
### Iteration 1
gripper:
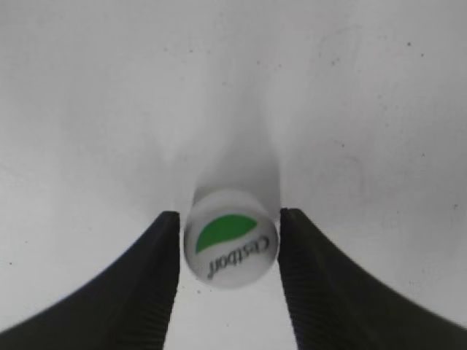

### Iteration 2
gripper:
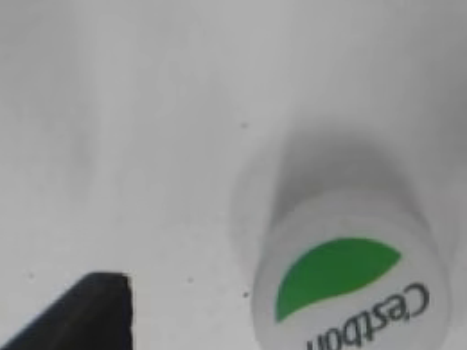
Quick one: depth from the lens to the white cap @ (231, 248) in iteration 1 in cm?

11.1 cm

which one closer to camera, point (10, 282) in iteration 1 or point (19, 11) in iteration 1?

point (19, 11) in iteration 1

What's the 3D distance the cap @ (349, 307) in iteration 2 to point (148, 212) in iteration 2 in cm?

3.5 cm

